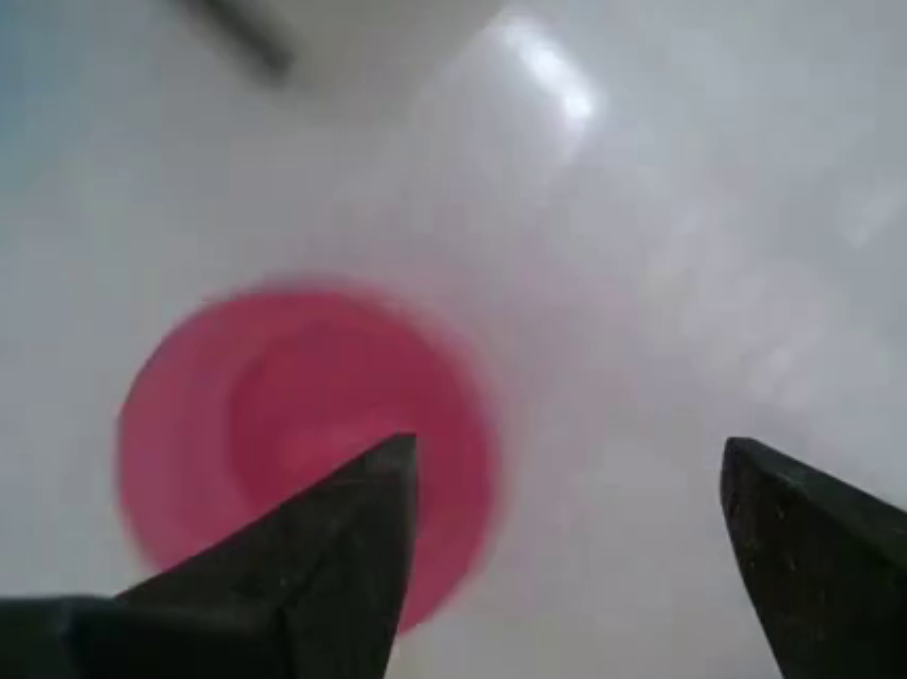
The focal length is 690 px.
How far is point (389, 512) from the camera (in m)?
0.087
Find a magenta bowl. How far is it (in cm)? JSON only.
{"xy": [300, 440], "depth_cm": 25.0}
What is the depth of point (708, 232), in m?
0.248
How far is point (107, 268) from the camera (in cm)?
25.0
